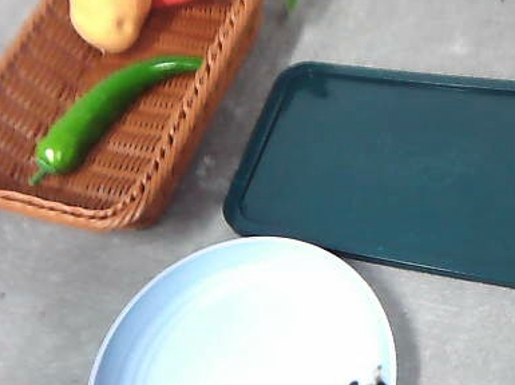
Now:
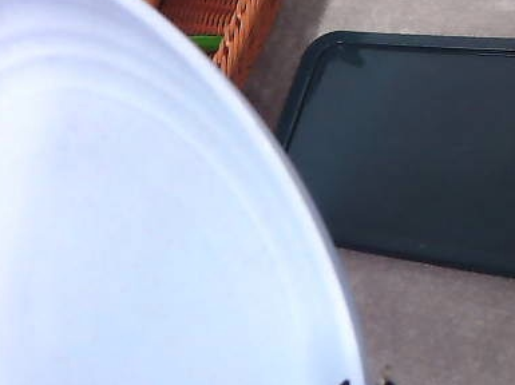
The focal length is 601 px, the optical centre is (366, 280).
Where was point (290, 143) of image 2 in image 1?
[260, 159]
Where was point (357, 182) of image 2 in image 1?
[322, 192]
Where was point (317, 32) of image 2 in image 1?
[290, 61]
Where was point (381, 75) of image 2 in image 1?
[347, 101]
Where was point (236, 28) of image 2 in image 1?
[218, 49]
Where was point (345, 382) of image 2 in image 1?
on the gripper
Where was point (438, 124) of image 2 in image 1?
[396, 146]
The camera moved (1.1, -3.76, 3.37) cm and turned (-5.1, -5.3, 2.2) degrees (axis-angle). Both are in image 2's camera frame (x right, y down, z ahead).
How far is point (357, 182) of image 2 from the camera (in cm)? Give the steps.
In image 1: (322, 192)
Lens distortion: small
With the camera's turn undone = (322, 192) rotated by (5.1, 5.3, -2.2) degrees = (373, 138)
Shift in y = 138 − 182 = -44 px
Pixels from centre = 138 − 280 = -142 px
Depth = (focal length × move down − pixels from centre × move ahead) / shift = (601 × (-3.76) − (-142) × 3.37) / (-44) = (-2259.76 − (-478.54)) / (-44) = -1781.22 / (-44) = 40.5 cm
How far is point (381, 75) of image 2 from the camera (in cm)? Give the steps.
In image 1: (347, 101)
Lens distortion: small
With the camera's turn undone = (347, 101) rotated by (5.1, 5.3, -2.2) degrees = (395, 41)
Shift in y = 41 − 75 = -34 px
Pixels from centre = 41 − 280 = -239 px
Depth = (focal length × move down − pixels from centre × move ahead) / shift = (601 × (-3.76) − (-239) × 3.37) / (-34) = (-2259.76 − (-805.43)) / (-34) = -1454.33 / (-34) = 42.8 cm
